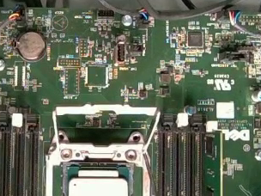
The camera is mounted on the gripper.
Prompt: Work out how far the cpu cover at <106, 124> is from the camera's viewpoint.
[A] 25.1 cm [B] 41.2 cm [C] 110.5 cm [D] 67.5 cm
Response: [A] 25.1 cm

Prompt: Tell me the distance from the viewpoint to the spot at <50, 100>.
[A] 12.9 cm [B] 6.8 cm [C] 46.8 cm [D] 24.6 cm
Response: [D] 24.6 cm

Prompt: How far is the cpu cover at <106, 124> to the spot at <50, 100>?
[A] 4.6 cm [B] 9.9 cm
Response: [A] 4.6 cm

